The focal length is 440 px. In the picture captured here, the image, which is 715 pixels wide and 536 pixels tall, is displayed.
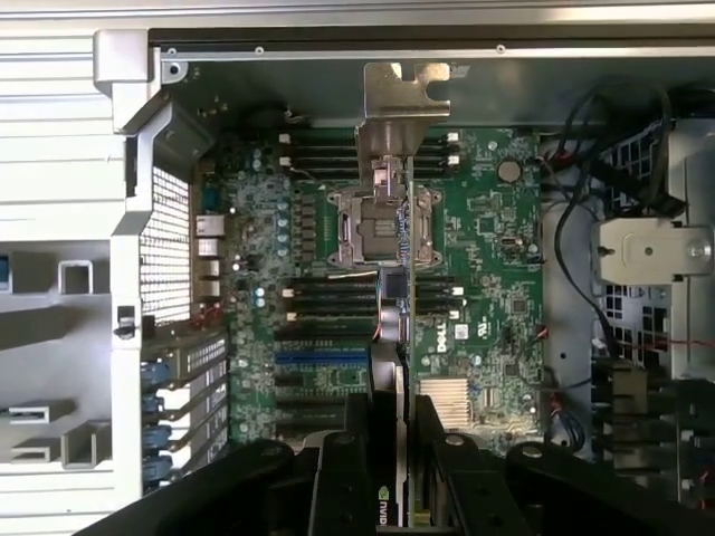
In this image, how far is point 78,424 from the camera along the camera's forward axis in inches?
16.22

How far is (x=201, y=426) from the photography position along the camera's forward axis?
0.330 m

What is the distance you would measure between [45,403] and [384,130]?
1.383 feet

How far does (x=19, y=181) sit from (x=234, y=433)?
12.48 inches

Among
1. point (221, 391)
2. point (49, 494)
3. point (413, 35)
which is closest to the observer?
point (413, 35)

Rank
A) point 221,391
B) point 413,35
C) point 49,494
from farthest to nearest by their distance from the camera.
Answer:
point 49,494 > point 221,391 > point 413,35

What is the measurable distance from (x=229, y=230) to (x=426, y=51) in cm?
22.6

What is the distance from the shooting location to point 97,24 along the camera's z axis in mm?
417

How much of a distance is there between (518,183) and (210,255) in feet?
0.915

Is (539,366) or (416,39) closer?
(416,39)

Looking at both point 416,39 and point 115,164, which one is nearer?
point 416,39

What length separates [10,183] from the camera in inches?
16.52

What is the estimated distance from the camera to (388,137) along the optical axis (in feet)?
0.512

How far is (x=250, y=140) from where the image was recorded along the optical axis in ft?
1.305

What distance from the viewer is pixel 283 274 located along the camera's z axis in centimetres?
39.6

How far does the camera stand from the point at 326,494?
0.088 metres

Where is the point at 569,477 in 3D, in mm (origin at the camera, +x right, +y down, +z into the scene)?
(46, 45, 96)

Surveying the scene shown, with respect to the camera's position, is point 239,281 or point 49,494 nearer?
point 239,281

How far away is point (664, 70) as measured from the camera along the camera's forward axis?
278mm

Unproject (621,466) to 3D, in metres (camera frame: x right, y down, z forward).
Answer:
(0.197, 0.145, 0.327)

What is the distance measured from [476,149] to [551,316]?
0.170 metres

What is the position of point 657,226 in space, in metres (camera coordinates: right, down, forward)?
(0.218, -0.034, 0.319)

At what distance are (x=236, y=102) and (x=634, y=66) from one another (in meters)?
0.275
